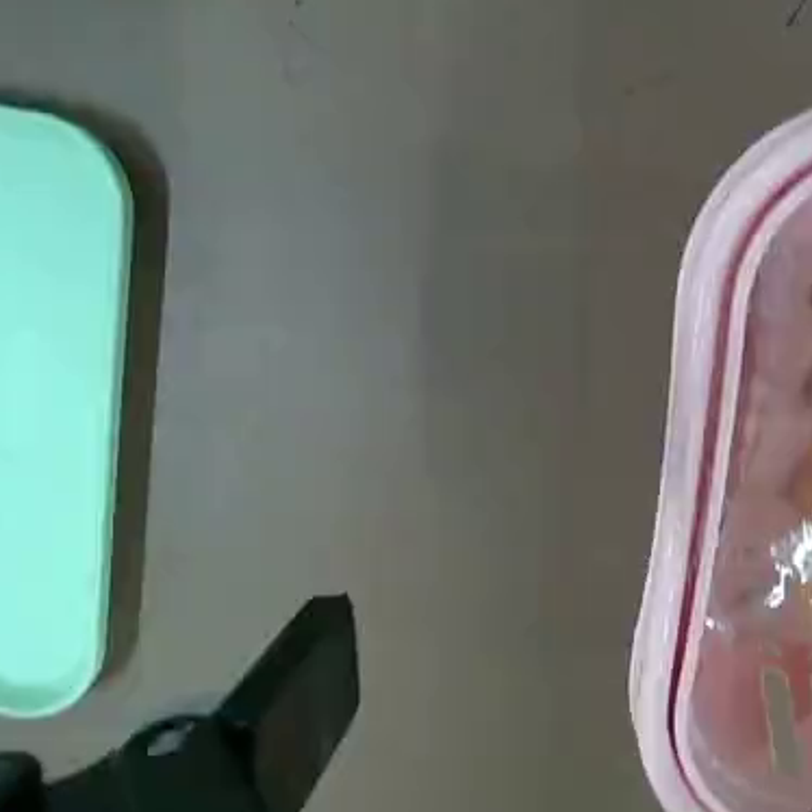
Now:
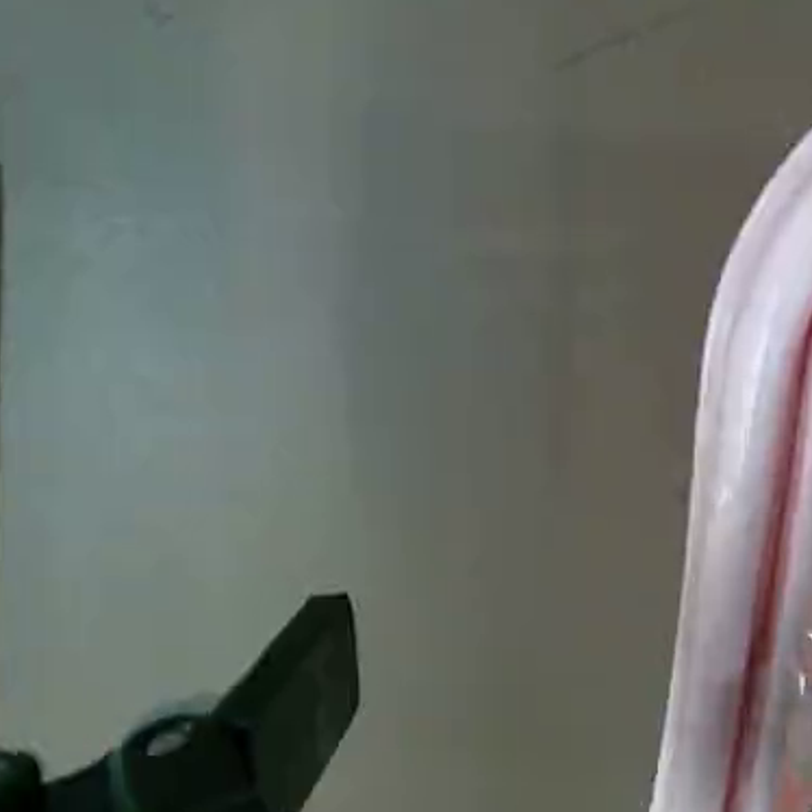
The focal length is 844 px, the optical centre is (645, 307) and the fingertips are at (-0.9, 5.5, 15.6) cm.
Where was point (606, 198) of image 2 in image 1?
[614, 211]
